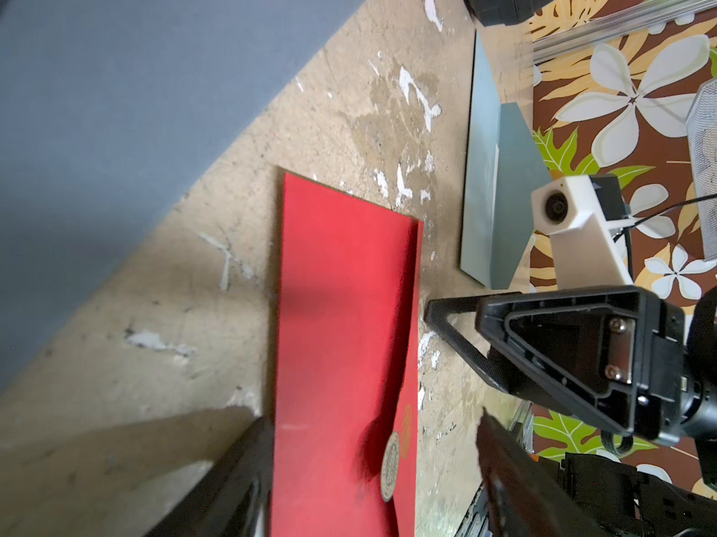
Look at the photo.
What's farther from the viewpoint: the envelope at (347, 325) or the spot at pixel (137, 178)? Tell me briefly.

The envelope at (347, 325), it's more distant.

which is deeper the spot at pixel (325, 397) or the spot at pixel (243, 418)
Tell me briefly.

The spot at pixel (325, 397) sits farther back.

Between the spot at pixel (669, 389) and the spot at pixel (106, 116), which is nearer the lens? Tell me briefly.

I'd say the spot at pixel (106, 116).

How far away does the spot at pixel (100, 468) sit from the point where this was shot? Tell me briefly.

The camera is 68 mm from the spot at pixel (100, 468).

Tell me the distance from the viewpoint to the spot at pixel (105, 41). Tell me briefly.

About 65 mm.

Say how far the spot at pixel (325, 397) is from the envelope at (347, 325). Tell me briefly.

My estimate is 28 mm.

